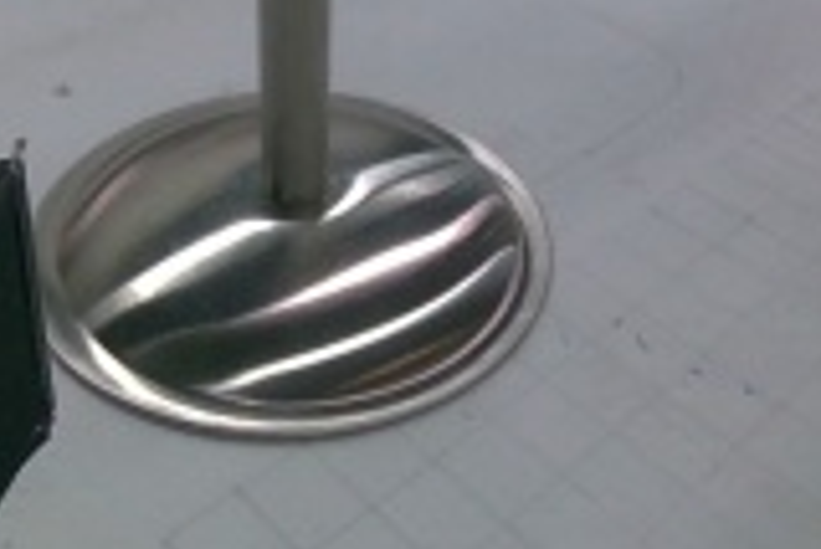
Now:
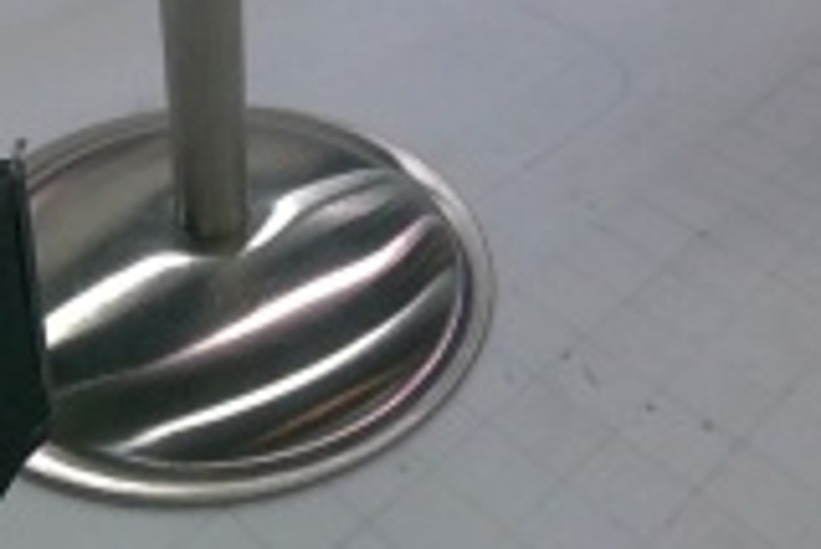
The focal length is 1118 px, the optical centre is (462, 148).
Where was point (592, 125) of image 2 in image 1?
[646, 118]
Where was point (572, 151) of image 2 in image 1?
[626, 141]
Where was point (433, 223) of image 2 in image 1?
[497, 202]
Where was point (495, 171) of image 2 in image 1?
[554, 158]
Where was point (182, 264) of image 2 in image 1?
[268, 228]
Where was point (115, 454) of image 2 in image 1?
[208, 392]
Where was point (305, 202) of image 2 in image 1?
[380, 178]
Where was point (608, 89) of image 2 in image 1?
[661, 86]
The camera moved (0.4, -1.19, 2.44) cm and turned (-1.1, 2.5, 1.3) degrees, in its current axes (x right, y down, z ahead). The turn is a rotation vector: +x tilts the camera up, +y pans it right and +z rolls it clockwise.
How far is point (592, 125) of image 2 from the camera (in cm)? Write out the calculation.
Match in image 1: (646, 118)
Lens distortion: small
With the camera's turn undone = (646, 118) rotated by (1.1, -2.5, -1.3) degrees = (595, 93)
Parallax in y = 93 − 125 = -32 px
Pixels from centre = 93 − 148 = -55 px
Depth = (focal length × move down − pixels from centre × move ahead) ÷ parallax = (1118 × (-1.19) − (-55) × 2.44) ÷ (-32) = (-1330.42 − (-134.2)) ÷ (-32) = -1196.22 ÷ (-32) = 37.4 cm
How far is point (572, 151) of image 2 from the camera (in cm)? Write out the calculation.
Match in image 1: (626, 141)
Lens distortion: small
With the camera's turn undone = (626, 141) rotated by (1.1, -2.5, -1.3) degrees = (576, 116)
Parallax in y = 116 − 151 = -35 px
Pixels from centre = 116 − 148 = -32 px
Depth = (focal length × move down − pixels from centre × move ahead) ÷ parallax = (1118 × (-1.19) − (-32) × 2.44) ÷ (-35) = (-1330.42 − (-78.08)) ÷ (-35) = -1252.34 ÷ (-35) = 35.8 cm
